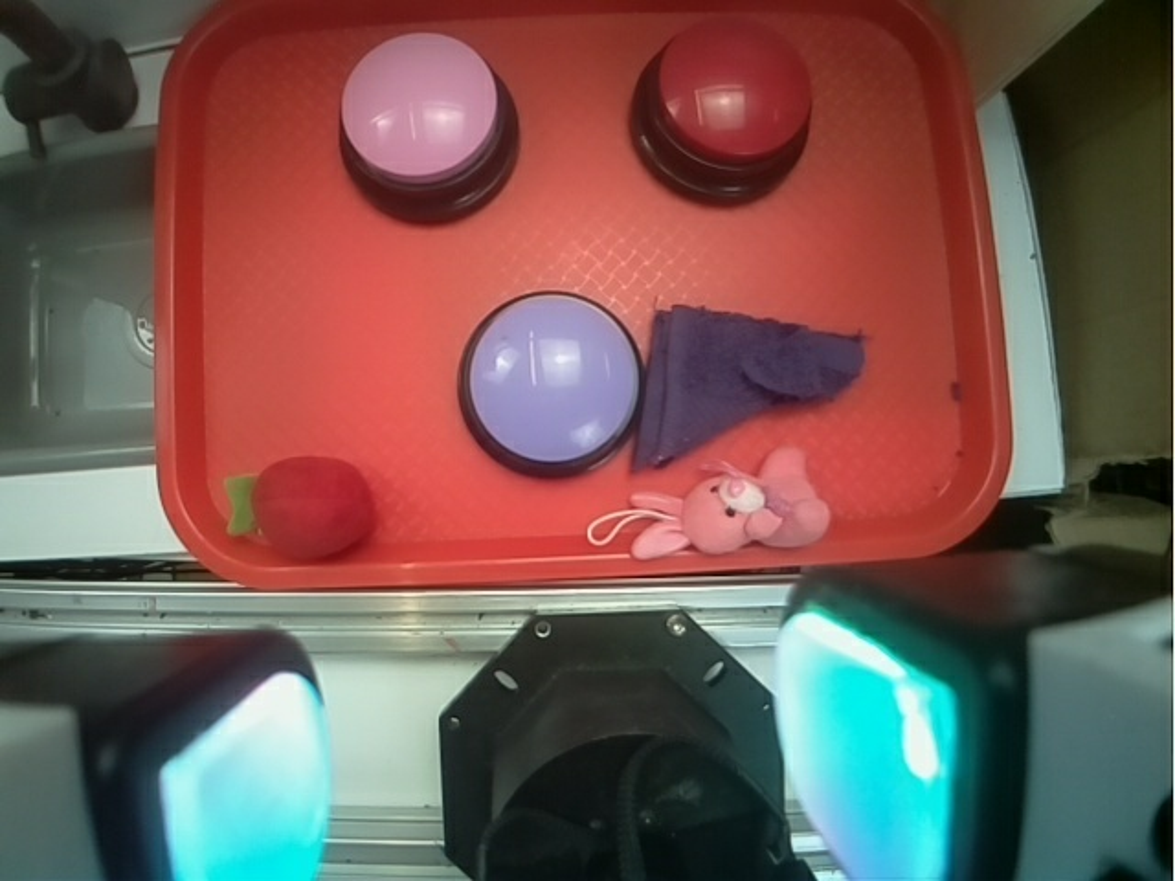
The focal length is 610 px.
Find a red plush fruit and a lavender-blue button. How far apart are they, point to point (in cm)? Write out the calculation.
Red plush fruit: at (316, 507), depth ~ 24.3 cm
Lavender-blue button: at (551, 377), depth ~ 25.5 cm
Gap in the image plane ~ 10.9 cm
Depth gap = 25.5 - 24.3 = 1.2 cm
Straight-line distance = sqrt(gap in the image plane**2 + depth gap**2) = sqrt(10.9**2 + 1.2**2) = 11.0 cm
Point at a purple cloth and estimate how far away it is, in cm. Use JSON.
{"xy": [726, 377], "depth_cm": 27.5}
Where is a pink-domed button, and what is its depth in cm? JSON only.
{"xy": [425, 118], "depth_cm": 26.1}
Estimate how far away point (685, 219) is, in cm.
29.3
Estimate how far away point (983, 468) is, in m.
0.288
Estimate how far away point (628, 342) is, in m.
0.262
